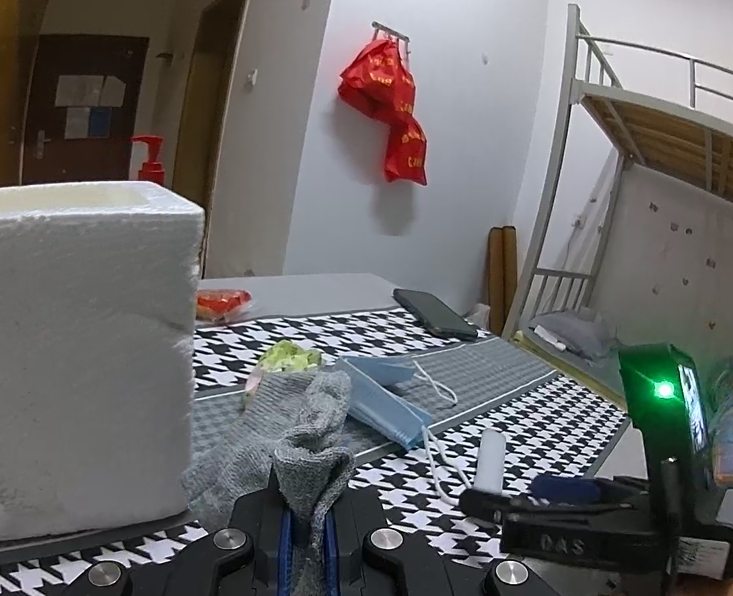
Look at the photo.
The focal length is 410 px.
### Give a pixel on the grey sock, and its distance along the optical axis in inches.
(314, 470), 3.3 in

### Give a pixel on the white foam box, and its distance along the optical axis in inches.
(6, 357), 4.1 in

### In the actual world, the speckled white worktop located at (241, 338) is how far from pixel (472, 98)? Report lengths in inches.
not visible

